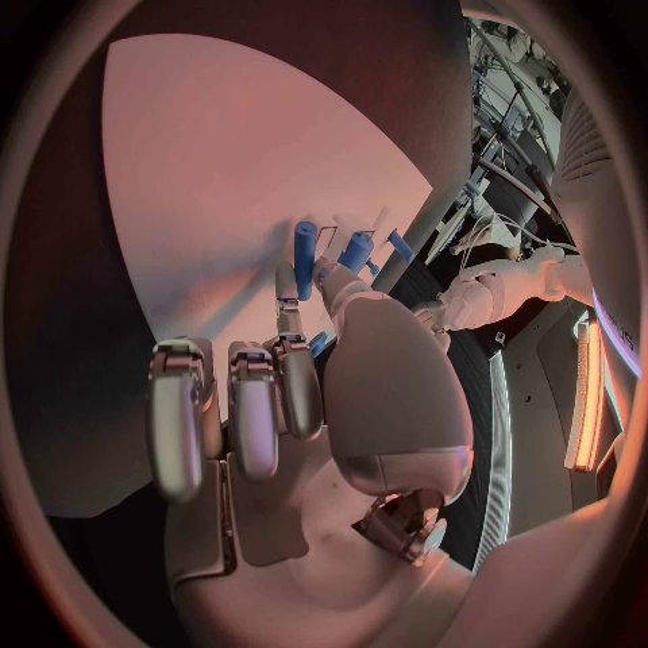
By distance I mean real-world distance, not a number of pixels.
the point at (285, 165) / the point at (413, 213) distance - 0.28 m
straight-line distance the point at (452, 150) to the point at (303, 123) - 0.31 m
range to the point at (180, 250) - 0.07 m
